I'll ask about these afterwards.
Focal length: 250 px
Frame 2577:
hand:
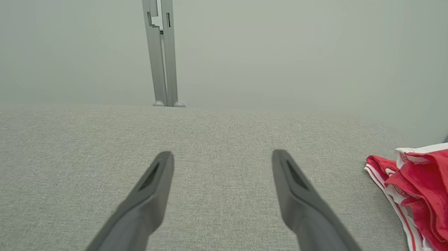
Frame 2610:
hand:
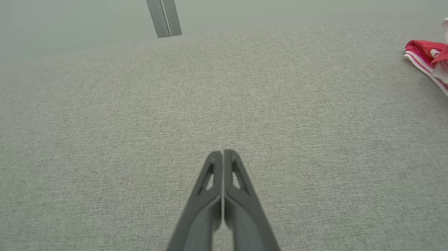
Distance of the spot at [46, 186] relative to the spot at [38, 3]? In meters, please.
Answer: Approx. 0.710 metres.
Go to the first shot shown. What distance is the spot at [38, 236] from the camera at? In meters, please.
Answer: Approx. 0.228 metres.
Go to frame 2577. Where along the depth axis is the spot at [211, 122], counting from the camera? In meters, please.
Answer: Approx. 0.441 metres.
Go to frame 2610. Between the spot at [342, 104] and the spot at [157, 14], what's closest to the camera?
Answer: The spot at [342, 104].
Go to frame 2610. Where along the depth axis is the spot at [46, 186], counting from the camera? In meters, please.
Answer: Approx. 0.214 metres.
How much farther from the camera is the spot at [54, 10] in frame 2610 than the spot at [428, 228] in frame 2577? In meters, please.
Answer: 0.441 metres.
